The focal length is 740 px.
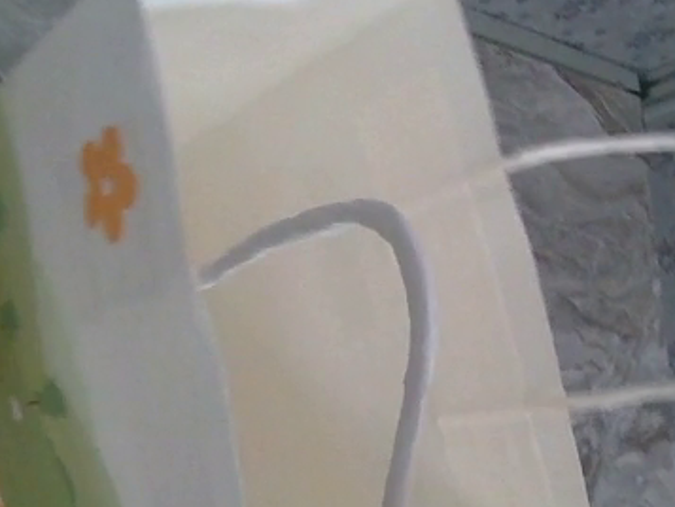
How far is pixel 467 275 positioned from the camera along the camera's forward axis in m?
0.255

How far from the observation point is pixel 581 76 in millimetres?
740

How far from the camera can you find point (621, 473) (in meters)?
0.654

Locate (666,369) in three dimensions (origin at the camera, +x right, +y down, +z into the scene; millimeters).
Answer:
(332, 117, 728)

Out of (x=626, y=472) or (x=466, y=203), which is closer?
(x=466, y=203)

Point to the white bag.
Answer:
[318,231]

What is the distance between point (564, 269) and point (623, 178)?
145 mm

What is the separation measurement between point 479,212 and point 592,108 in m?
0.533

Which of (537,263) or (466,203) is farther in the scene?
(537,263)

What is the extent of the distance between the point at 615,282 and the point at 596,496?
203mm

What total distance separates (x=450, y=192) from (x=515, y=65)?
456mm

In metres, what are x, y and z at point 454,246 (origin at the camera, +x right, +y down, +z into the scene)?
(0.040, -0.002, 0.256)

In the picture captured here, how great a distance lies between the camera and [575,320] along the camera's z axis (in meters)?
0.656

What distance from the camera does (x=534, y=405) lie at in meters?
0.250

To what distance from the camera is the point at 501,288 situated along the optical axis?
0.834 feet

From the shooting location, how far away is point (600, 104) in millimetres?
740

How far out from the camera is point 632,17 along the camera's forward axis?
0.707 metres
